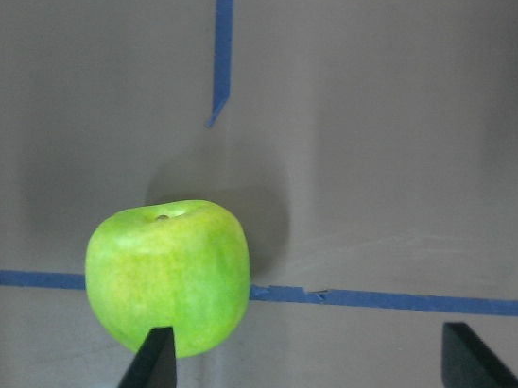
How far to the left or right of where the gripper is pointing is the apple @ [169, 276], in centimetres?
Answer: Left: 5.9 centimetres.
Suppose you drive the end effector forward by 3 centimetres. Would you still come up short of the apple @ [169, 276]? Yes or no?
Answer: Yes.
